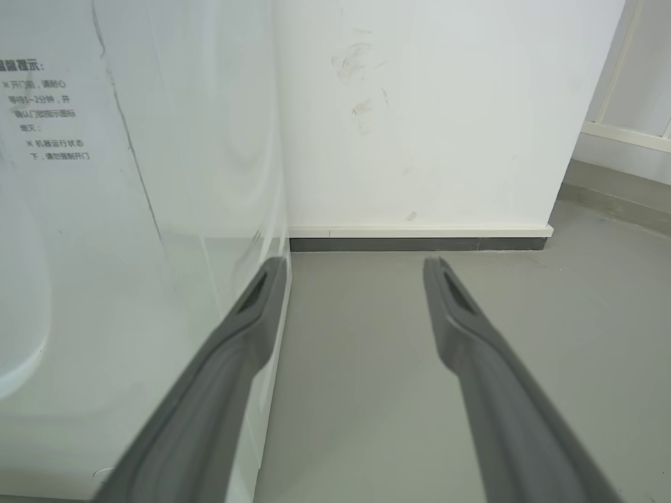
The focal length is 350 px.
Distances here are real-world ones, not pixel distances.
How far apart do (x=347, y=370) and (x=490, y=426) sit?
600mm

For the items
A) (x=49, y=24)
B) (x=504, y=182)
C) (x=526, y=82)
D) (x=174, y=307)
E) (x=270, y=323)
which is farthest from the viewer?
(x=504, y=182)

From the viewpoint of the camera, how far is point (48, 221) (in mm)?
193

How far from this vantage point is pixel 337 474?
19.22 inches

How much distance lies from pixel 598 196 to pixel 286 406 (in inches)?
50.84

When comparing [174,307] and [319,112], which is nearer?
[174,307]

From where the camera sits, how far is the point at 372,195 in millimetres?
863

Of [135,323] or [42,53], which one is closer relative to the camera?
[42,53]

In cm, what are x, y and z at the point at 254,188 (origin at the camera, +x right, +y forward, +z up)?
(-10.5, 45.3, 8.2)

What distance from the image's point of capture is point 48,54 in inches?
5.74

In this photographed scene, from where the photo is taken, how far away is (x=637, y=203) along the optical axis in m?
1.127

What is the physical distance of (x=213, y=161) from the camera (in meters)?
0.295

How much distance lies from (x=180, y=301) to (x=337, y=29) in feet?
2.134

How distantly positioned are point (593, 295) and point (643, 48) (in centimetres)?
90.3

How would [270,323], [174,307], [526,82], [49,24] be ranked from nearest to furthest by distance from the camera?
[270,323]
[49,24]
[174,307]
[526,82]

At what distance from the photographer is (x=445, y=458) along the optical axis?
49.9 cm

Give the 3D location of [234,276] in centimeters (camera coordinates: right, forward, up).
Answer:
(-10.2, 35.4, -2.5)

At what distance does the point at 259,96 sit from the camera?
0.489 m

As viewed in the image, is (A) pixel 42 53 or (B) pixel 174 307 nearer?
(A) pixel 42 53

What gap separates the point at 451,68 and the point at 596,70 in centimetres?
32.2

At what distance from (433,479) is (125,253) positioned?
1.623ft

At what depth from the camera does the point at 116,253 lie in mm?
206

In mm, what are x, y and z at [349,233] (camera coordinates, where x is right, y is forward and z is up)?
(38, 914, 48)
